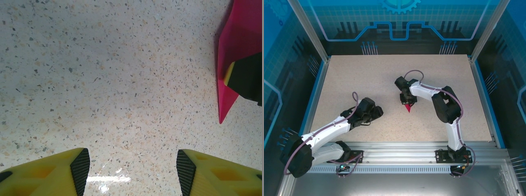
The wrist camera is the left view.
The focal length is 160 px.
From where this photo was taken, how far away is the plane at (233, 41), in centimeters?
Its depth is about 24.8 centimeters.
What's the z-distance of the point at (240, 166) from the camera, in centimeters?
It's 6.8 centimeters away.
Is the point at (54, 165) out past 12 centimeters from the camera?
Nope.
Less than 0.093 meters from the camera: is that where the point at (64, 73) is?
Nope.
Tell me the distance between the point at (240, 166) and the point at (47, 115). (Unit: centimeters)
Roughly 14.1 centimeters.
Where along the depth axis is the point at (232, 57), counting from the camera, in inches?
Approximately 9.7 inches.
